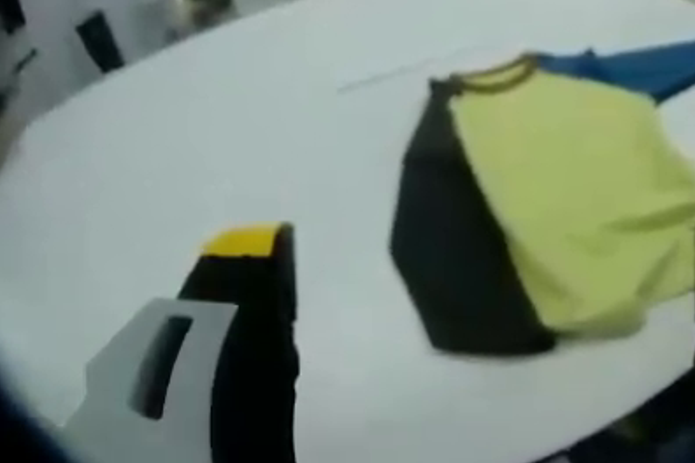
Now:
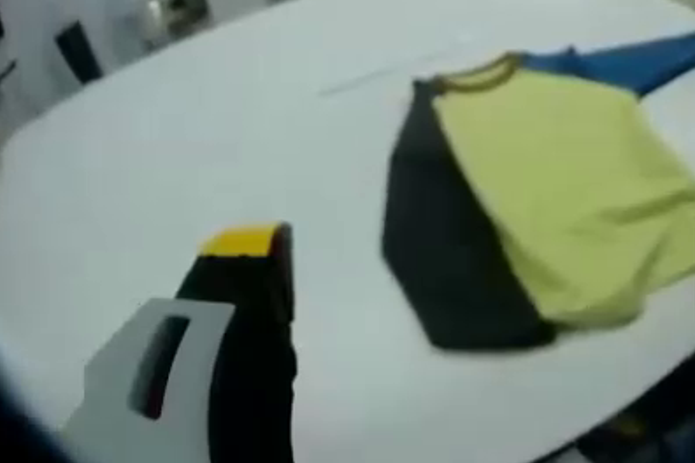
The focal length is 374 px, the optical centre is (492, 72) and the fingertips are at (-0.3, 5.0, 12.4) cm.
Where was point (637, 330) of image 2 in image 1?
[640, 341]
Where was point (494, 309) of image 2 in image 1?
[497, 315]
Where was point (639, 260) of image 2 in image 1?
[645, 271]
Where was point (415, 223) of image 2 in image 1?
[423, 226]
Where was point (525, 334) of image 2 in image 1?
[526, 340]
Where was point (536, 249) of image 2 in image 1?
[541, 256]
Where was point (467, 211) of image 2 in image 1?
[476, 215]
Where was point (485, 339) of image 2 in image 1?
[487, 344]
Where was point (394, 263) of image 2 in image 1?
[401, 265]
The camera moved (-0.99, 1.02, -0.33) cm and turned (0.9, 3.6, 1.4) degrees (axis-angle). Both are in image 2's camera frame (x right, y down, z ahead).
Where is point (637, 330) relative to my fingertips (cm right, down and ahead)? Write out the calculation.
Same point in image 1: (640, 341)
Lens distortion: too large to triangulate
Estimated depth ≈ 23.9 cm
Right of the camera ≈ 12.1 cm
Down from the camera ≈ 21.6 cm
From the fingertips = (right, down, depth) − fingertips = (12.1, 21.6, 23.9) − (-0.3, 5.0, 12.4) = (12.4, 16.6, 11.5) cm
Between the fingers? no
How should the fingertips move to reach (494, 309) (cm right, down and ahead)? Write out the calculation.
Same point in image 1: (497, 315)
Lens distortion: too large to triangulate
Estimated depth ≈ 26.1 cm
Right of the camera ≈ 0.1 cm
Down from the camera ≈ 19.4 cm
From the fingertips = (right, down, depth) − fingertips = (0.1, 19.4, 26.1) − (-0.3, 5.0, 12.4) = (0.4, 14.4, 13.7) cm
Between the fingers? no
